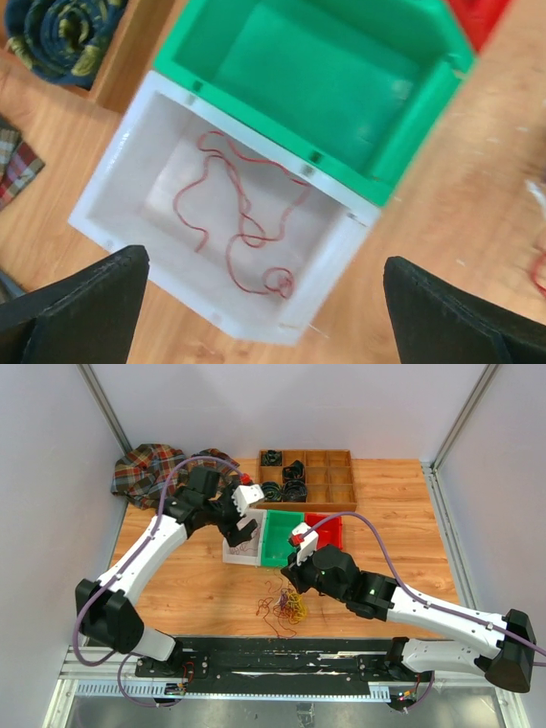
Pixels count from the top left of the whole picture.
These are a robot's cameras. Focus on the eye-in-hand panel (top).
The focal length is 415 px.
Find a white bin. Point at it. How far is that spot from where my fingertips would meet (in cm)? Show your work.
Where the fingertips would meet: pixel (264, 259), depth ≈ 14.9 cm
White bin: pixel (110, 180), depth ≈ 28.4 cm
Forward = object depth - fingertip depth = 28.4 - 14.9 = 13.5 cm
Right of the fingertips ≈ -10.6 cm
Down from the fingertips ≈ -3.8 cm
Distance = sqrt(forward^2 + right^2 + down^2) = sqrt(13.5^2 + (-10.6)^2 + (-3.8)^2) = 17.6 cm
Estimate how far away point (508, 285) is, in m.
0.311
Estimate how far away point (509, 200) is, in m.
0.309
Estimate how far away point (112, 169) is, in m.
0.279
